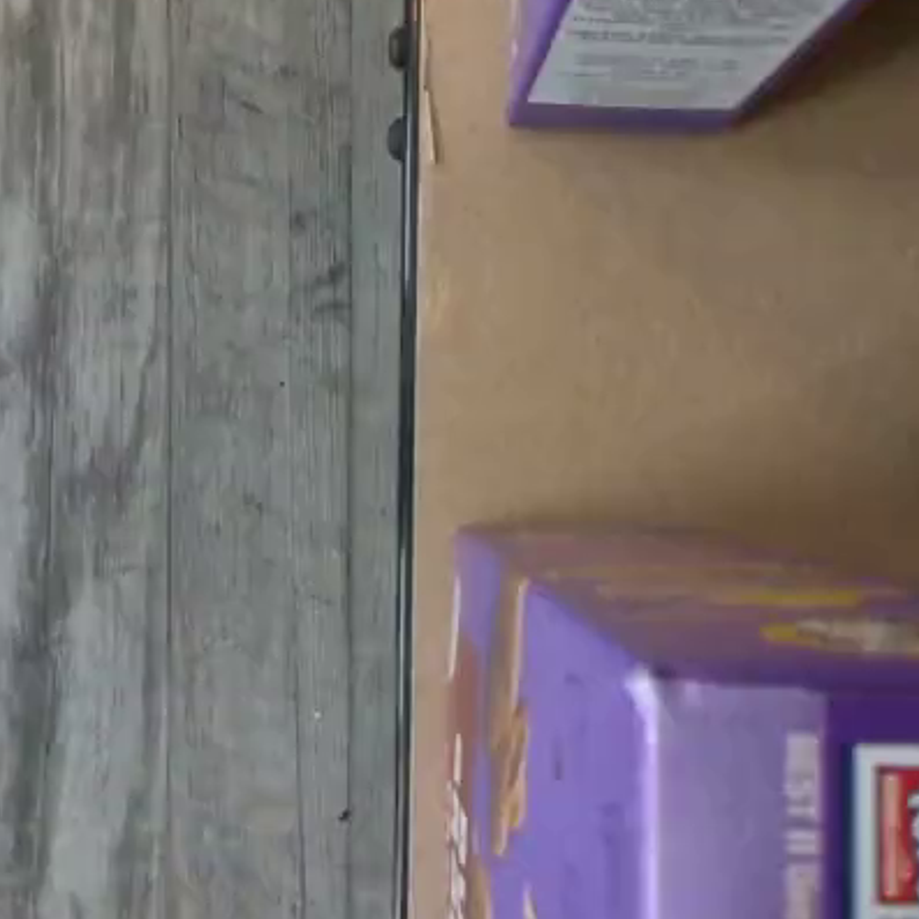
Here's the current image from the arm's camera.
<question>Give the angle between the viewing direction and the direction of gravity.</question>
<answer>Roughly 3°.</answer>
